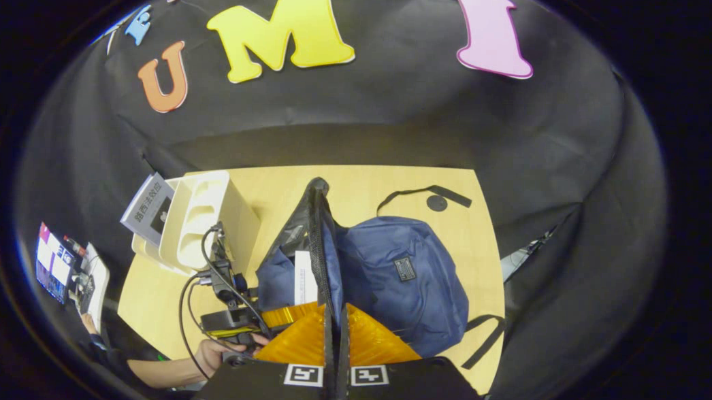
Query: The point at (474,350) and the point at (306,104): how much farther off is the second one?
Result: 21.8cm
